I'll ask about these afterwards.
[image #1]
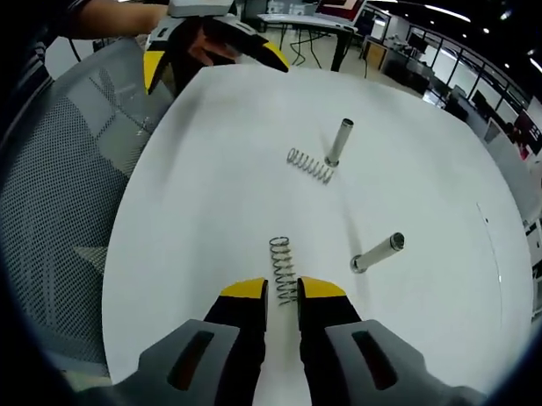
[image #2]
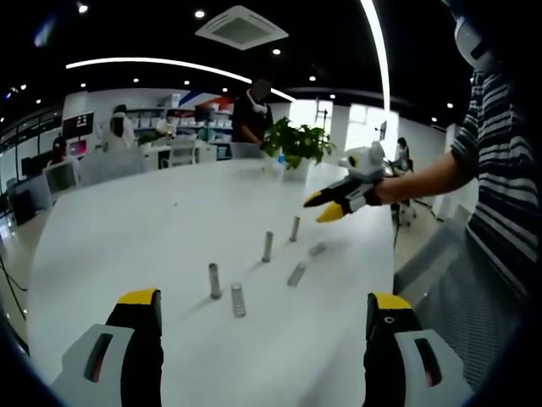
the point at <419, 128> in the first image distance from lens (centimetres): 30
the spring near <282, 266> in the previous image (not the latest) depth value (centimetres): 14
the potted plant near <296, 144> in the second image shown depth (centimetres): 87
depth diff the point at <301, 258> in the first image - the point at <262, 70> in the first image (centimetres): -22
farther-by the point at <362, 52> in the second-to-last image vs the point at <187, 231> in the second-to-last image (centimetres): 313
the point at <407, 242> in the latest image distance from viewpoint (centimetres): 207
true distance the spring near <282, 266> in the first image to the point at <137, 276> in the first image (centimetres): 12
